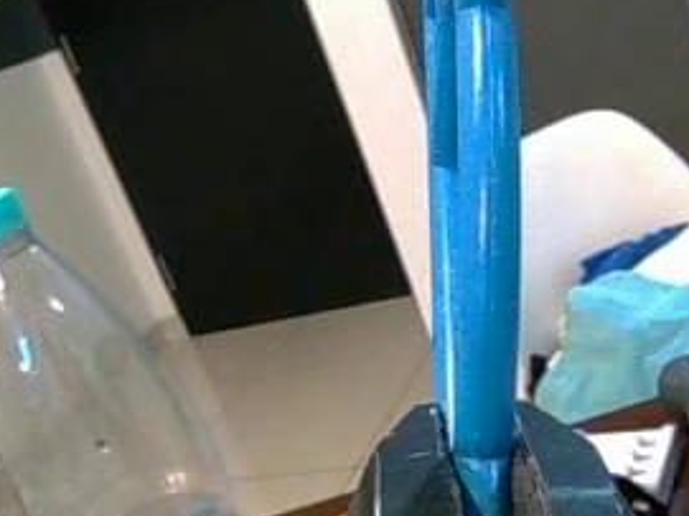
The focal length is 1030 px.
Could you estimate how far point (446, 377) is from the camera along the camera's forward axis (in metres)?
0.093

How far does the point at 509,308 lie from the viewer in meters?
0.091

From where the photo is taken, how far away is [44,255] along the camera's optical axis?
407mm

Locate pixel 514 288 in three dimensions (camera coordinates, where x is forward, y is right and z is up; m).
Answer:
(0.092, 0.015, -0.003)

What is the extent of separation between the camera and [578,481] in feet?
0.273

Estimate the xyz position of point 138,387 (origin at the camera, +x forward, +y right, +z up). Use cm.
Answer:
(41.1, -8.0, -5.1)

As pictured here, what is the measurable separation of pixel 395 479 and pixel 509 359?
0.048ft

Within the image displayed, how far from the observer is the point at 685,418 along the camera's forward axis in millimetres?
580

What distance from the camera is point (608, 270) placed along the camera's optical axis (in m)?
1.120

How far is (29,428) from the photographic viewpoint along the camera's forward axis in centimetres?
40.0

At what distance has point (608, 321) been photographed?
1020mm

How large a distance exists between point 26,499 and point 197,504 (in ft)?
0.220

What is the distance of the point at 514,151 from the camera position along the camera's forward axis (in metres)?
0.094

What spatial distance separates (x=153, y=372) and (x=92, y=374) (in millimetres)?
28

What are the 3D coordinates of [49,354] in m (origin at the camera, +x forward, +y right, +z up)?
(0.397, -0.111, -0.037)
